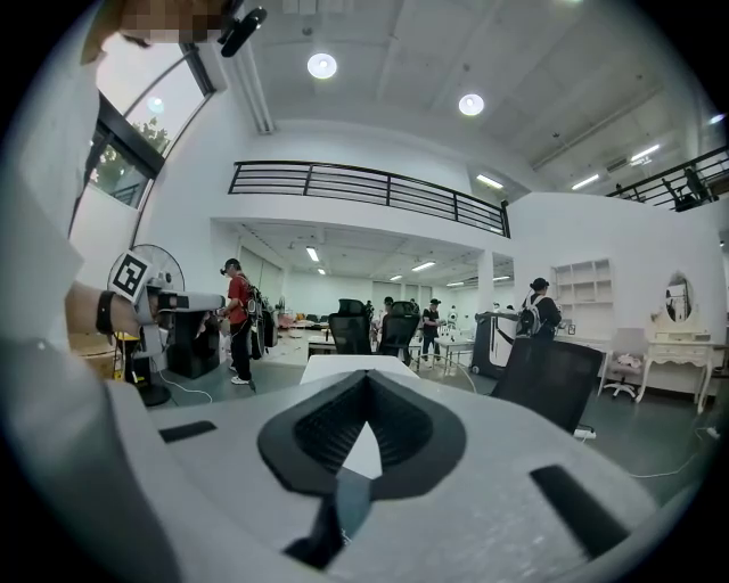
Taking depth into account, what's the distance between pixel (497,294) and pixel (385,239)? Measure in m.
approximately 5.00 m
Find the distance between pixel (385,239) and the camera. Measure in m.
approximately 3.95 m
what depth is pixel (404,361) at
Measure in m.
approximately 1.81 m
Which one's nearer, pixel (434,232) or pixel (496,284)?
pixel (434,232)
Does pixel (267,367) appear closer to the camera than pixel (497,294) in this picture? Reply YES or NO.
YES
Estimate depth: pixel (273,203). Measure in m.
approximately 2.62 m
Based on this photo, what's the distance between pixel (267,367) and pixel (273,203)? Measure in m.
approximately 2.88 m
